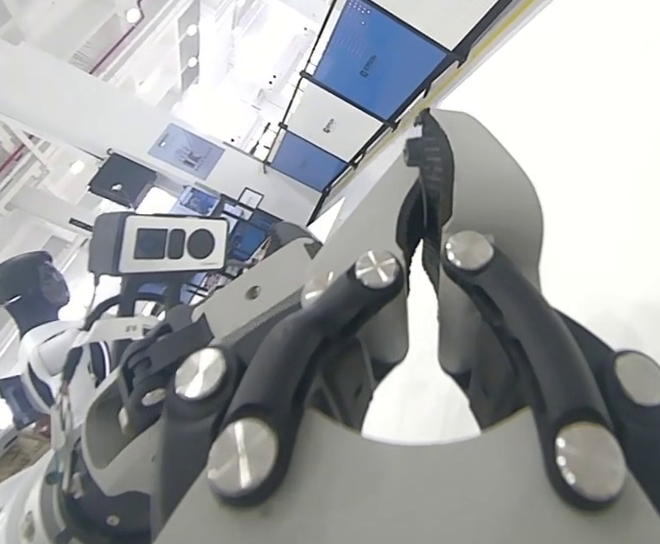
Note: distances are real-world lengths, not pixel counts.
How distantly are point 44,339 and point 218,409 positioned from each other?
1.810m

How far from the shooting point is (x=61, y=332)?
1696 mm

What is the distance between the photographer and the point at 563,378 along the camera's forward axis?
0.068 meters

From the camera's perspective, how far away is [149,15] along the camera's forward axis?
648.0 cm

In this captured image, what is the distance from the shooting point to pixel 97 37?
6.488 meters

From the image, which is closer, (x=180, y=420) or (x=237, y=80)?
(x=180, y=420)

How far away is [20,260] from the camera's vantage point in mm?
1810

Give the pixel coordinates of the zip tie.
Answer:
(419, 147)

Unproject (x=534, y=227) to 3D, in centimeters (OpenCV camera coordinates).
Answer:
(4.7, -1.0, 9.6)

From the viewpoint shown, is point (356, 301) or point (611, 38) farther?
point (611, 38)

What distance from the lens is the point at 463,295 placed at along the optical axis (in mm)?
88

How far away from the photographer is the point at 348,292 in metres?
0.091

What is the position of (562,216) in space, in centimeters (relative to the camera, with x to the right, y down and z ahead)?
(17.1, -3.9, 30.3)

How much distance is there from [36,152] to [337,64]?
15.538 feet

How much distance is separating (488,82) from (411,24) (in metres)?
2.834

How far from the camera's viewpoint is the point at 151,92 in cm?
662.8

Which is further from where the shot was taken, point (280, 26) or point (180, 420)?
point (280, 26)

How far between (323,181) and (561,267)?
5810 millimetres
